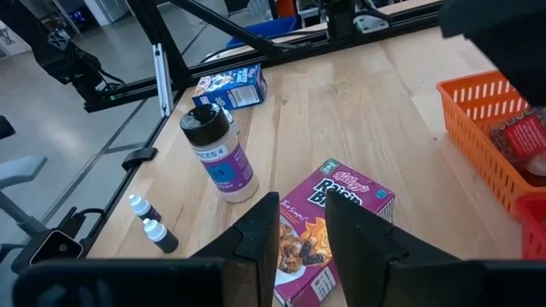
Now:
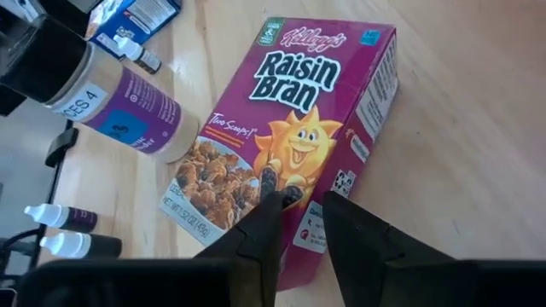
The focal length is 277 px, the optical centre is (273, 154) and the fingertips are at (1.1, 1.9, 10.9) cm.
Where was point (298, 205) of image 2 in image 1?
[319, 266]
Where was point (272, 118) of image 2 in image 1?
[318, 215]
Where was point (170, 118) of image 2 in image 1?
[247, 176]
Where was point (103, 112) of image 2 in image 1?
[219, 161]
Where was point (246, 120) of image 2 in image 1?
[303, 211]
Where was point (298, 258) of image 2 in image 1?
[309, 297]
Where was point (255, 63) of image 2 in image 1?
[316, 181]
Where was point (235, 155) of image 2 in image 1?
[291, 227]
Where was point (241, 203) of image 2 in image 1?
[287, 254]
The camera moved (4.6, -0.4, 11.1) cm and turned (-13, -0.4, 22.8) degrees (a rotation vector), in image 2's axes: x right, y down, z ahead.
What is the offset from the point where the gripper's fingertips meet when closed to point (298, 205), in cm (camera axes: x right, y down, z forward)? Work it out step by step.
Same point in image 1: (319, 266)
Lens distortion: small
Without the rotation = (319, 266) rotated by (13, 0.4, -22.8) degrees = (344, 175)
Shift in x = 344 - 298 = 46 px
Pixels from centre = 344 - 273 = 71 px
Depth = (focal length * move right - pixels from centre * move ahead) / shift = (277 * 4.6 - 71 * 11.1) / 46 = (1274.2 - 788.1) / 46 = 486.1 / 46 = 10.6 cm
Right of the camera = (x - centre x) * depth / focal length = (298 - 273) * 10.6 / 277 = 1.0 cm
Down from the camera = (y - centre y) * depth / focal length = (205 - 154) * 10.6 / 277 = 2.0 cm
Offset = (right, down, depth) - fingertips = (1.0, 2.0, 10.6) - (1.1, 1.9, 10.9) = (-0.1, 0.1, -0.3) cm
Between the fingers? yes
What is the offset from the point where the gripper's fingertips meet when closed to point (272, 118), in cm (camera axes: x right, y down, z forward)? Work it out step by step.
Same point in image 1: (318, 215)
Lens distortion: small
Without the rotation = (318, 215) rotated by (13, 0.4, -22.8) degrees = (327, 131)
Shift in x = 327 - 272 = 55 px
Pixels from centre = 327 - 273 = 54 px
Depth = (focal length * move right - pixels from centre * move ahead) / shift = (277 * 4.6 - 54 * 11.1) / 55 = (1274.2 - 599.4) / 55 = 674.8 / 55 = 12.3 cm
Right of the camera = (x - centre x) * depth / focal length = (272 - 273) * 12.3 / 277 = 0.0 cm
Down from the camera = (y - centre y) * depth / focal length = (118 - 154) * 12.3 / 277 = -1.6 cm
Offset = (right, down, depth) - fingertips = (0.0, -1.6, 12.3) - (1.1, 1.9, 10.9) = (-1.1, -3.5, 1.4) cm
Between the fingers? no
